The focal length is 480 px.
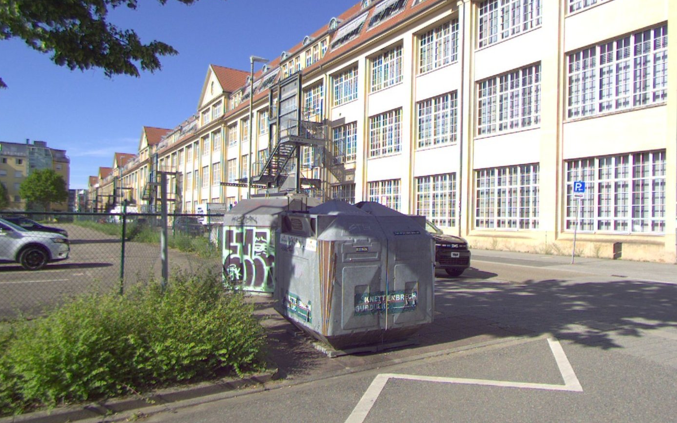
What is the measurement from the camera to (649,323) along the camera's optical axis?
23.7 feet

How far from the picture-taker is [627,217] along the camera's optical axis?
21.8 metres

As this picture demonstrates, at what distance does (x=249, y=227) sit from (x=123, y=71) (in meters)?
4.90

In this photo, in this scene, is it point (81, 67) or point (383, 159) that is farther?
point (383, 159)

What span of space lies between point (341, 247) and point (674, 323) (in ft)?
19.0

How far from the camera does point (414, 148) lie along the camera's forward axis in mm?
34607

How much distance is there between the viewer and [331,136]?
45196 millimetres

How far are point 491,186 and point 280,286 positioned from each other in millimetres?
24529

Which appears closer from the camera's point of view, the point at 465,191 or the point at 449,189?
the point at 465,191

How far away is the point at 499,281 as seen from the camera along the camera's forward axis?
461 inches

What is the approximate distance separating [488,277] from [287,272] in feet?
28.4

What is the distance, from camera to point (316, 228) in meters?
5.15

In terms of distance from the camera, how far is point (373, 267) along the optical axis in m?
5.20

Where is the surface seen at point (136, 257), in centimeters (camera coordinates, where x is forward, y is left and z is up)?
(1783, 752, -163)

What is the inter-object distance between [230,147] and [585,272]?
197 ft

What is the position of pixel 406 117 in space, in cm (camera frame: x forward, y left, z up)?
(3498, -495, 657)

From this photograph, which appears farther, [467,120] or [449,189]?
[449,189]

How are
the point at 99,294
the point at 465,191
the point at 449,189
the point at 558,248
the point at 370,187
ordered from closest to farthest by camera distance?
the point at 99,294 < the point at 558,248 < the point at 465,191 < the point at 449,189 < the point at 370,187

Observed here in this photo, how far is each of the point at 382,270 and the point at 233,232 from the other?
183 inches

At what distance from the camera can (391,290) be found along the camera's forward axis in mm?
5312

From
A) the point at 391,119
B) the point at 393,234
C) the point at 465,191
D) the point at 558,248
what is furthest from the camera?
the point at 391,119

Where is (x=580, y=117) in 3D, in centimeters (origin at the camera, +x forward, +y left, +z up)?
(2356, -1191, 446)

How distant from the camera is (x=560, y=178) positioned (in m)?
24.4
